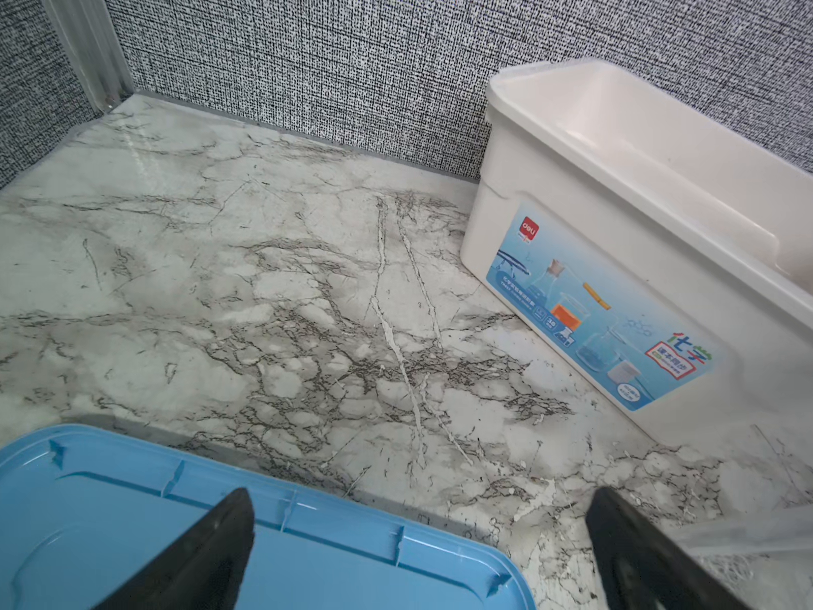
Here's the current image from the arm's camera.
Query: Which way is the blue lid at (81, 500), left or right of the gripper jaws?
Result: left
Query: Would the gripper still be short of the blue lid at (81, 500) after advancing 0.11 metres in the direction it points?
Result: No.
Query: Say whether the white tub at (697, 240) is less than 0.3 metres from the pincer tips.
Result: Yes.
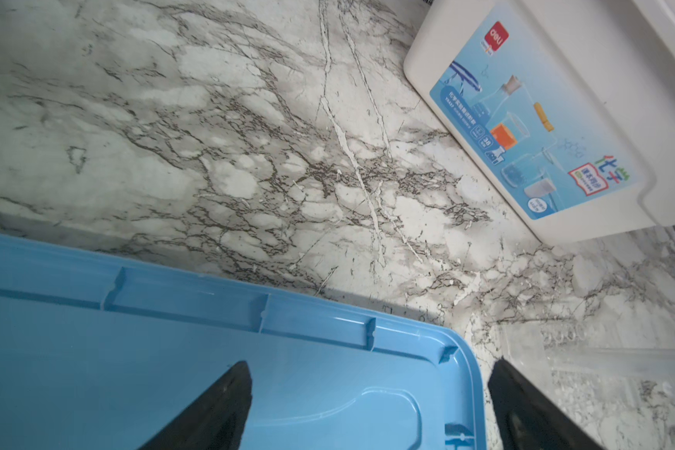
Query: Which way is the lid at (115, 336), left or right of the gripper jaws?
Result: left
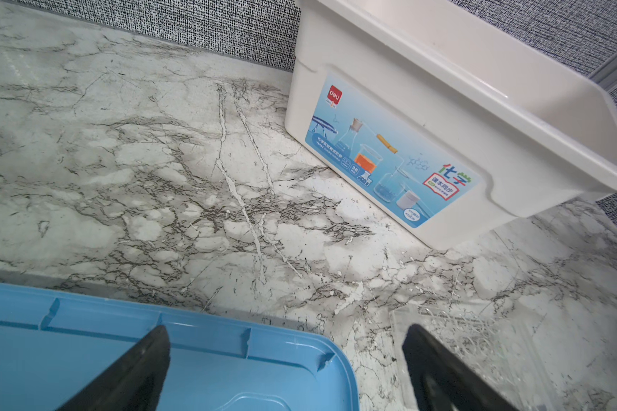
Query: Which way is the blue lid at (24, 343), left or right of the gripper jaws?
Result: left
